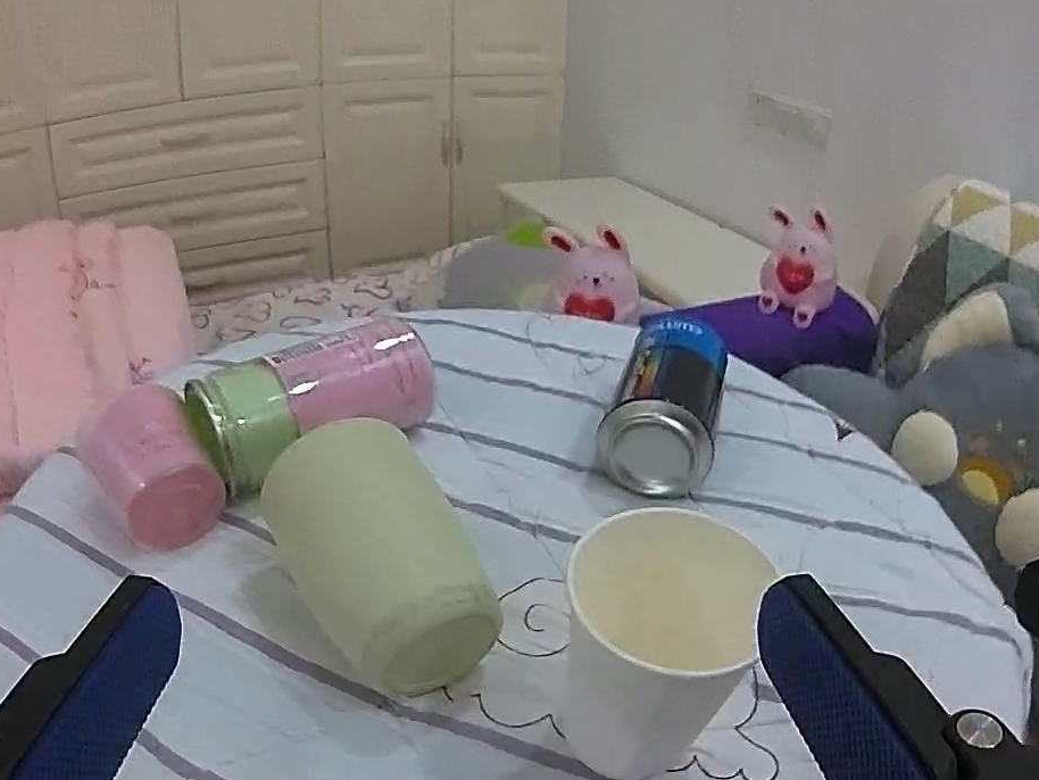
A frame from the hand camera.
### Suppose a robot drags the pink cup @ (135, 445) a little to the right. Relative to the image, is that away from the centre or toward the centre?
A. away from the centre
B. toward the centre
B

### Should I advise someone starting from the pink cup @ (135, 445) to search to the right in the image for the white paper cup @ (665, 588)?
A. yes
B. no
A

### If this photo were rotated 180 degrees, which would then sit nearer the bottom edge, the pink cup @ (135, 445) or the white paper cup @ (665, 588)?
A. the white paper cup
B. the pink cup
B

